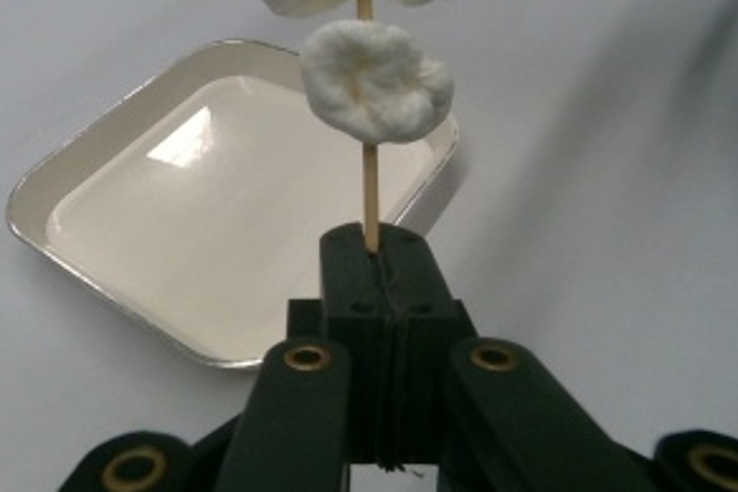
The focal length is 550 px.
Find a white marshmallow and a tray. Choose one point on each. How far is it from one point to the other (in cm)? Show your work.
White marshmallow: at (376, 87), depth ~ 9.7 cm
Tray: at (178, 206), depth ~ 23.8 cm
Gap across the image ~ 7.0 cm
Depth gap = 23.8 - 9.7 = 14.1 cm
Total distance = sqrt(gap across the image**2 + depth gap**2) = sqrt(7.0**2 + 14.1**2) = 15.7 cm
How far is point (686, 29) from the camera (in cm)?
28.5
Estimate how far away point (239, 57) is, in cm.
28.8
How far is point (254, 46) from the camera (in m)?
0.28
